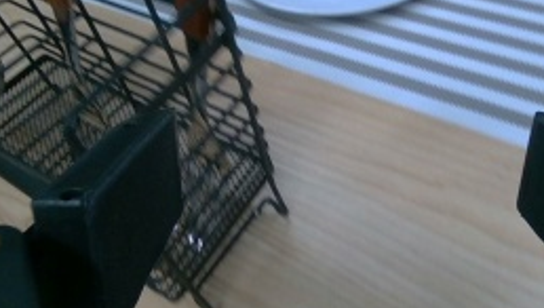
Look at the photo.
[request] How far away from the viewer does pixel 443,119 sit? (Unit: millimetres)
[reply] 280 millimetres
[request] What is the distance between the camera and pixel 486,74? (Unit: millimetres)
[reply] 295 millimetres
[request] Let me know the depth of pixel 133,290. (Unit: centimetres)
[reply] 7.8 centimetres
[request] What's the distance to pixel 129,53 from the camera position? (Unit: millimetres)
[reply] 362 millimetres
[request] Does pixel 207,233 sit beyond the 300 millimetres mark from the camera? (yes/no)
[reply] no
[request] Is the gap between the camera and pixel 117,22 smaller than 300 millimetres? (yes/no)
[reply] no
